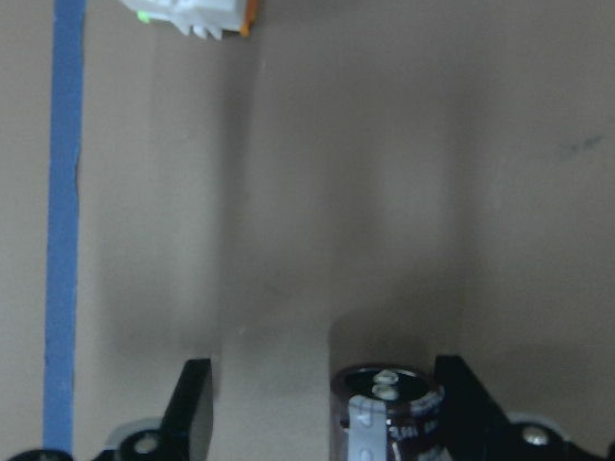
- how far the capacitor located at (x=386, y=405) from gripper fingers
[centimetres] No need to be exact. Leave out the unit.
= 4
